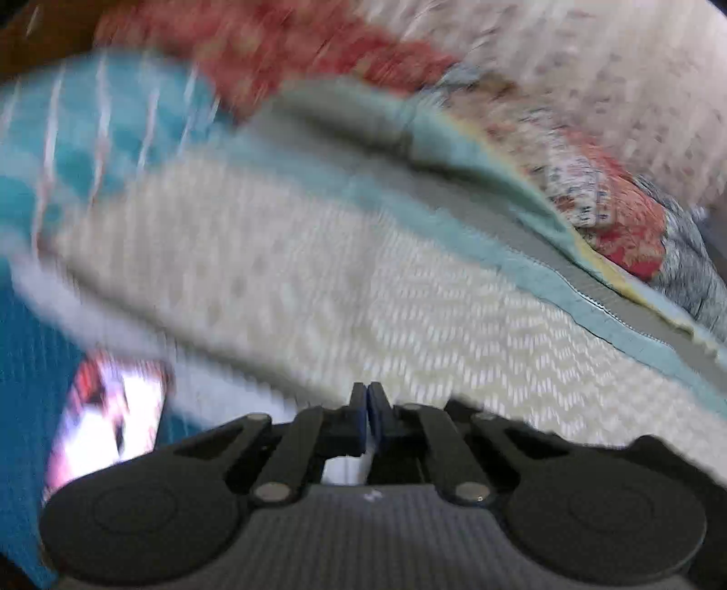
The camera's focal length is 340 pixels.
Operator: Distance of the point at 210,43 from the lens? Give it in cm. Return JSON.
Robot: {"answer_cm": 40.4}
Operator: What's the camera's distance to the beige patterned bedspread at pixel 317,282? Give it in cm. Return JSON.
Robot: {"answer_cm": 29.1}
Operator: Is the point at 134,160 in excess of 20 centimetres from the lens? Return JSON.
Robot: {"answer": true}
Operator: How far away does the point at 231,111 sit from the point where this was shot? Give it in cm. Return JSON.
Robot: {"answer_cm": 45.5}
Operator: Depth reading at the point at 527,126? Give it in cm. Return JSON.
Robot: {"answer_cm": 61.5}
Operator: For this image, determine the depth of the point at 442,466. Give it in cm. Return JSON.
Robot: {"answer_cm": 6.6}
